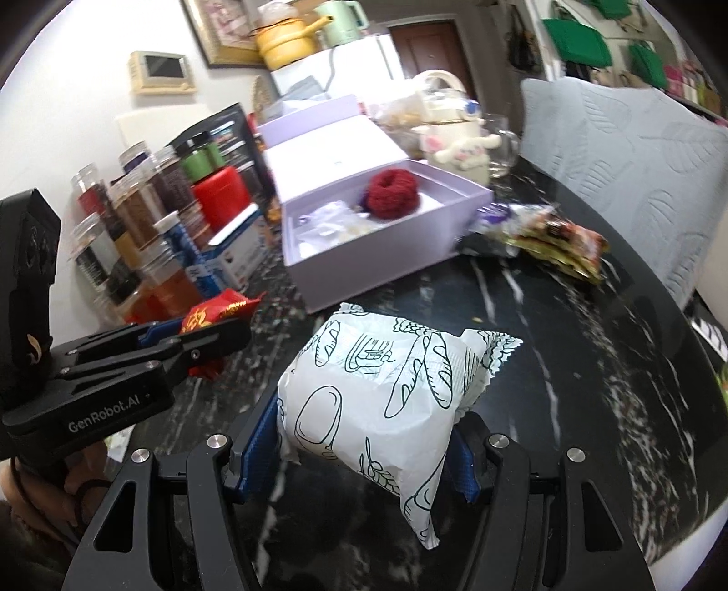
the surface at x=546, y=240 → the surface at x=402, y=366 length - 21.2 centimetres
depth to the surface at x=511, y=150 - 35.1 centimetres
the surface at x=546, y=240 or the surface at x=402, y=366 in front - The surface at x=402, y=366
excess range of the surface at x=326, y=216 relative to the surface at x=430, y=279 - 10.1 centimetres
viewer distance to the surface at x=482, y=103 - 266.5 centimetres
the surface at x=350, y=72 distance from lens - 80.6 centimetres
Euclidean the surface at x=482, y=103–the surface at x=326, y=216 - 384.6 centimetres
